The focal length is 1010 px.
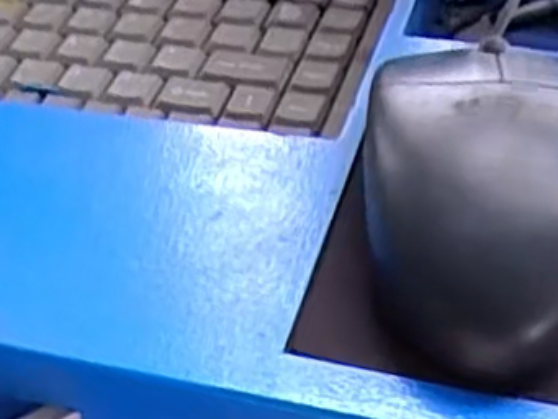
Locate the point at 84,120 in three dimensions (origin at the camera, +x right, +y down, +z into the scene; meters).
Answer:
(-0.064, -0.029, 0.332)

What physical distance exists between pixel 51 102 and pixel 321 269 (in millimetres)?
142

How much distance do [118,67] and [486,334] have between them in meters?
0.190

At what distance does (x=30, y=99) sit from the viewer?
0.340m

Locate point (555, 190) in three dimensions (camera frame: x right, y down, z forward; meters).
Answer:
(0.056, -0.003, 0.217)

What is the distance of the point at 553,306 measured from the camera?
0.694 feet

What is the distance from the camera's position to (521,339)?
212 millimetres

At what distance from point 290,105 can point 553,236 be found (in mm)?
140

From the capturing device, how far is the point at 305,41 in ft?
1.196

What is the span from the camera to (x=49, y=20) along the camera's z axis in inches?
14.98

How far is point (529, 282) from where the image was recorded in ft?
0.693

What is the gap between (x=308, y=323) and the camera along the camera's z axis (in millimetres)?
225

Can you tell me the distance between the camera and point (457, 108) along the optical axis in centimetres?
23.3

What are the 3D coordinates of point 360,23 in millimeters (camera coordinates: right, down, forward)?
(28, -65, 367)

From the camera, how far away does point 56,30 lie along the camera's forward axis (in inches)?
14.75
